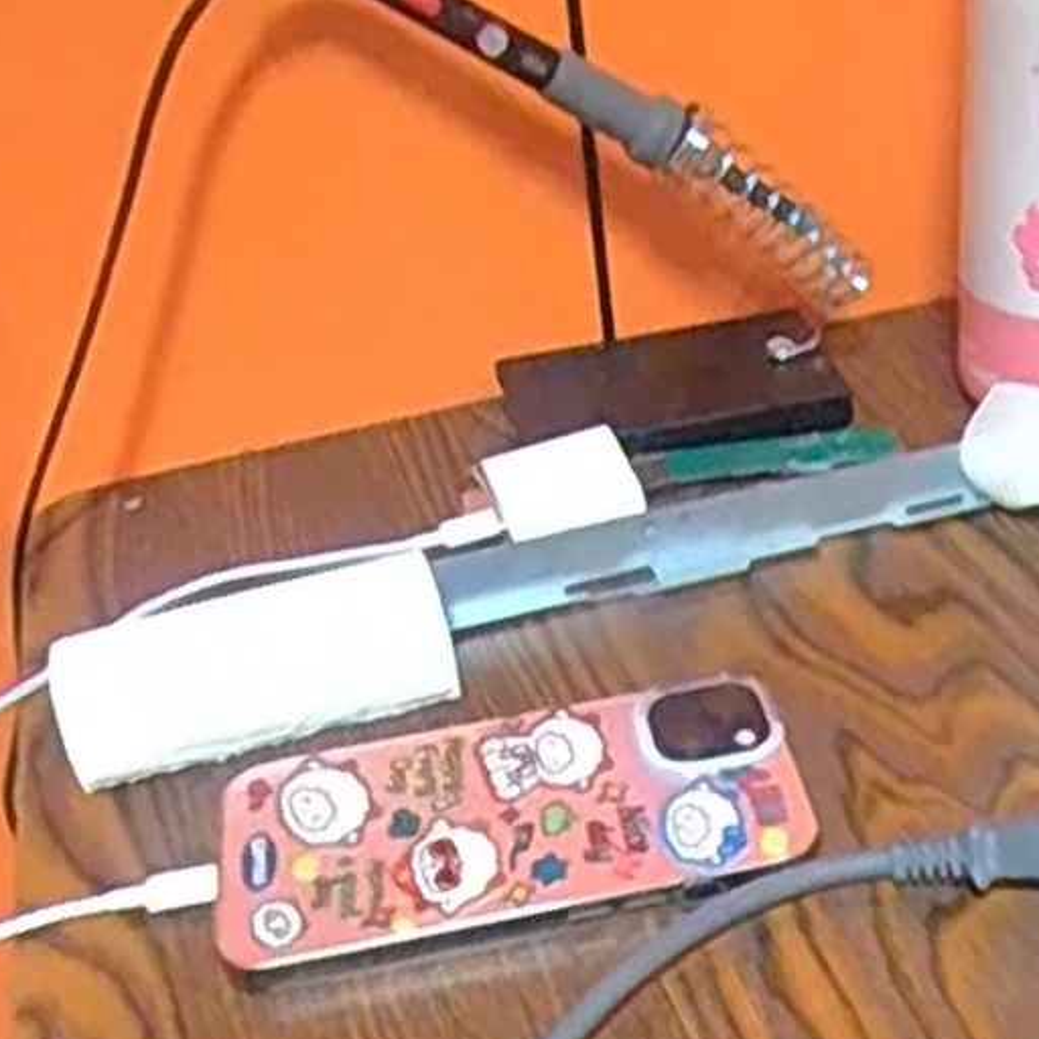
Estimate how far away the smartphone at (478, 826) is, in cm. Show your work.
Edges: (216, 876), (797, 766)
Actual span across the line of sight ~ 14.9 cm
Span in pixels = sqrt((797 - 216)**2 + (876 - 766)**2) = 591 px
Focal length ~ 1600 px
Distance from the camera = focal length * actual span / span in pixels = 1600 * 14.9 / 591 = 40.3 cm
